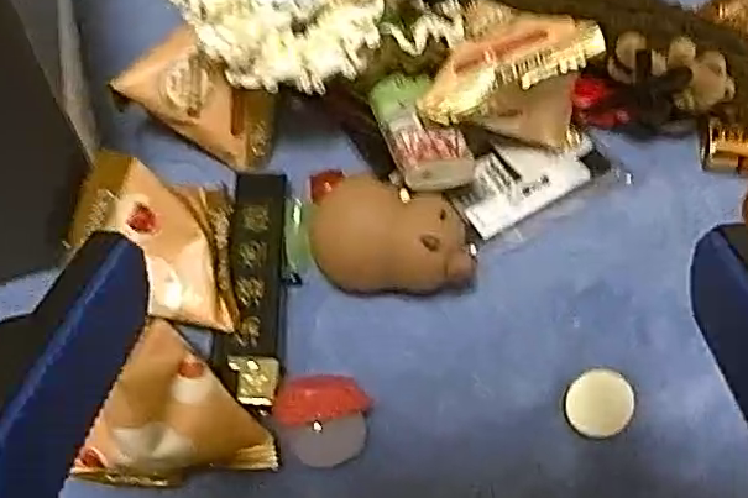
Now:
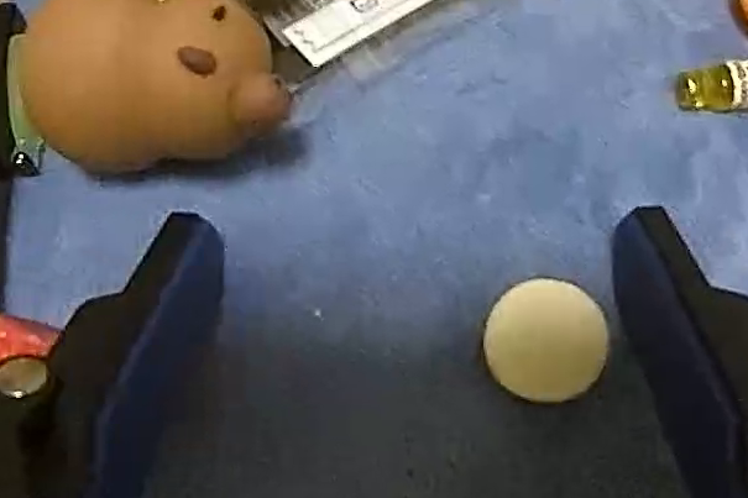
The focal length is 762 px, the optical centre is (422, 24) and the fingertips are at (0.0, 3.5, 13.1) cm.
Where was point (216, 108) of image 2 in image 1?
[437, 268]
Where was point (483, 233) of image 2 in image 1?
[572, 342]
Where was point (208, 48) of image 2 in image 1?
[436, 235]
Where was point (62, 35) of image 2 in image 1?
[347, 220]
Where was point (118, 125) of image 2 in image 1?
[377, 274]
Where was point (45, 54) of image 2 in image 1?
[335, 230]
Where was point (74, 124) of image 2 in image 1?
[348, 270]
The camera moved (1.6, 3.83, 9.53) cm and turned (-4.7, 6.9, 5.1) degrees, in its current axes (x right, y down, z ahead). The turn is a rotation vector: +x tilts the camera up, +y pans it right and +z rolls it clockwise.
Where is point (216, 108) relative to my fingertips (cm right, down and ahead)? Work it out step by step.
In image 1: (437, 268)
Lens distortion: small
With the camera's turn undone = (437, 268) rotated by (4.7, -6.9, -5.1) degrees = (364, 203)
Disparity in x = 364 - 216 = 148 px
Pixels from centre = 364 - 422 = -58 px
Depth = (focal length * move right - pixels from centre * move ahead) / disparity = (762 * 1.6 - (-58) * 9.53) / 148 = (1219.2 - (-552.74)) / 148 = 1771.94 / 148 = 12.0 cm
Right of the camera = (x - centre x) * depth / focal length = (216 - 422) * 12.0 / 762 = -3.2 cm
Down from the camera = (y - centre y) * depth / focal length = (108 - 24) * 12.0 / 762 = 1.3 cm
From the fingertips = (right, down, depth) - fingertips = (-3.2, 1.3, 12.0) - (0.0, 3.5, 13.1) = (-3.2, -2.2, -1.1) cm
Between the fingers? no
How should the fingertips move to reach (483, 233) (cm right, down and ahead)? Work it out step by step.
In image 1: (572, 342)
Lens distortion: too large to triangulate
Depth: about 12.4 cm
Right of the camera = (x - centre x) * depth / focal length = (483 - 422) * 12.4 / 762 = 1.0 cm
Down from the camera = (y - centre y) * depth / focal length = (233 - 24) * 12.4 / 762 = 3.4 cm
From the fingertips = (right, down, depth) - fingertips = (1.0, 3.4, 12.4) - (0.0, 3.5, 13.1) = (1.0, -0.1, -0.7) cm
Between the fingers? yes
